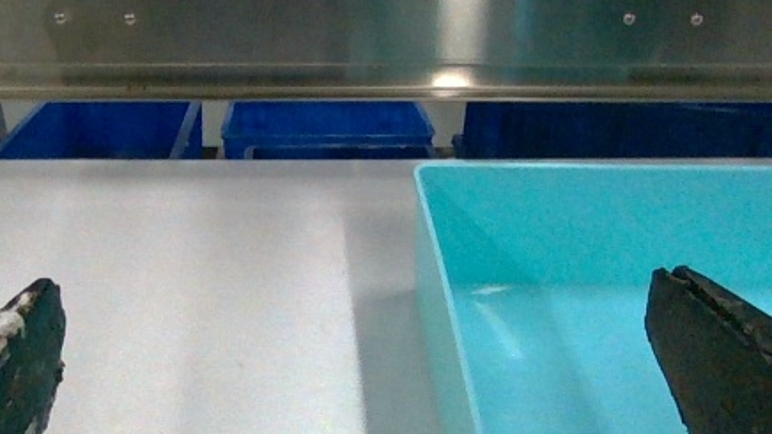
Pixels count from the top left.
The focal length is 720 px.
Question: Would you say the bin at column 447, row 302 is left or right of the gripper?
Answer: right

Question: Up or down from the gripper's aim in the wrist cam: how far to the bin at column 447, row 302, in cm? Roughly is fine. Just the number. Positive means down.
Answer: 18

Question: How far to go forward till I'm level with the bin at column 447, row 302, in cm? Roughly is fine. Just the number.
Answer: 19

